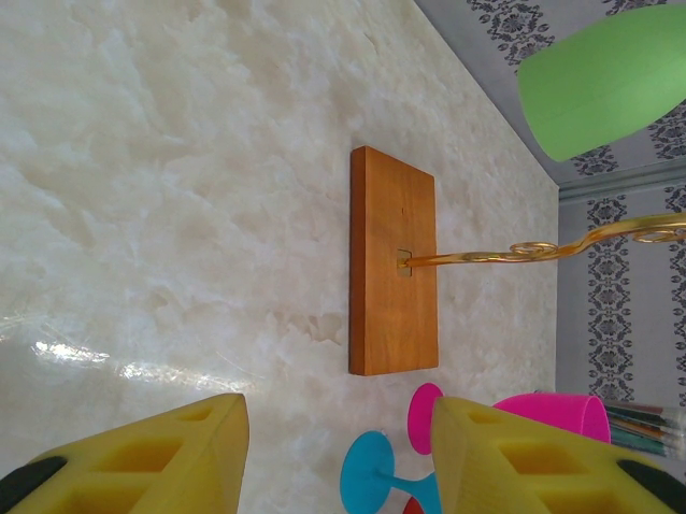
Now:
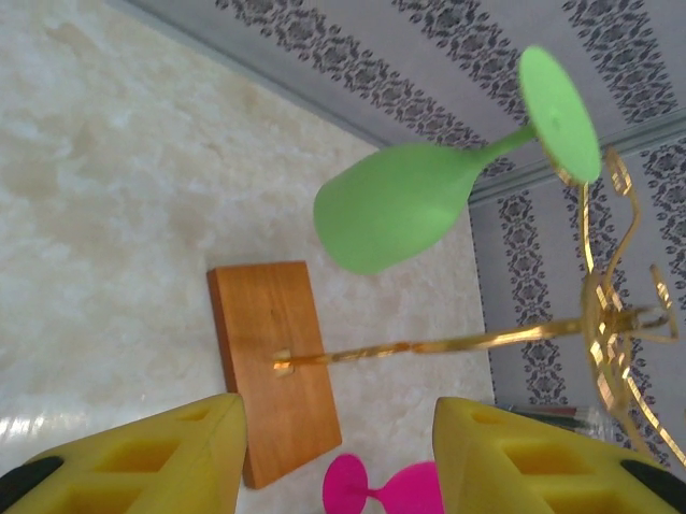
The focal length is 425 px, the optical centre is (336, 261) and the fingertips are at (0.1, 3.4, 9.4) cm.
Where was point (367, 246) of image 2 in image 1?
[580, 108]
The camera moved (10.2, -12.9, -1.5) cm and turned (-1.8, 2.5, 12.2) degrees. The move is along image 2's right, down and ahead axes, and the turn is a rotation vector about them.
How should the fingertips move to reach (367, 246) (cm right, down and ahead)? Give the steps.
Match in image 1: (580, 108)
Lens distortion: small
With the camera's turn undone = (580, 108) rotated by (1.8, -2.5, -12.2) degrees = (521, 50)
Parallax in y = 50 - 246 = -196 px
Pixels from centre = 50 - 261 = -211 px
Depth = (focal length * move down - pixels from centre * move ahead) / parallax = (425 * (-12.9) - (-211) * (-1.5)) / (-196) = (-5482.5 - 316.5) / (-196) = -5799 / (-196) = 29.6 cm
Right of the camera = (x - centre x) * depth / focal length = (367 - 336) * 29.6 / 425 = 2.2 cm
Down from the camera = (y - centre y) * depth / focal length = (246 - 261) * 29.6 / 425 = -1.0 cm
From the fingertips = (right, down, depth) - fingertips = (2.2, -1.0, 29.6) - (0.1, 3.4, 9.4) = (2.1, -4.4, 20.2) cm
Between the fingers? no
